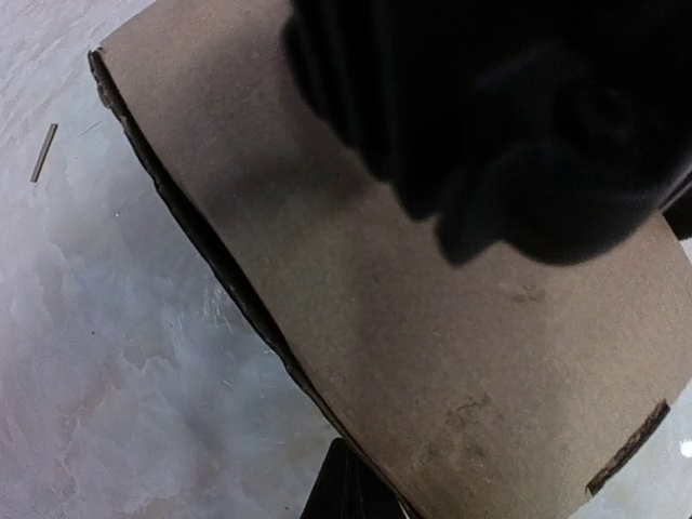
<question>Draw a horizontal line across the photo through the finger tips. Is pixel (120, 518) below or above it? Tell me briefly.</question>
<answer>Pixel (120, 518) appears below the finger tips in the photo.</answer>
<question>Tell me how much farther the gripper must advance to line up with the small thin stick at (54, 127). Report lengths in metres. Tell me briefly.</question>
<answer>0.092 m.</answer>
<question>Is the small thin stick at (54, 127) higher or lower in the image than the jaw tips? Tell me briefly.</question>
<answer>The small thin stick at (54, 127) is higher in the image.</answer>
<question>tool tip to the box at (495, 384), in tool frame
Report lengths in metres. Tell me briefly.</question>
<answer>0.028 m right, 0.034 m up and 0.011 m back in the gripper frame.</answer>
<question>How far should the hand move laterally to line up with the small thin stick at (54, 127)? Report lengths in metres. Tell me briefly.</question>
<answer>I'd say 0.143 m left.</answer>
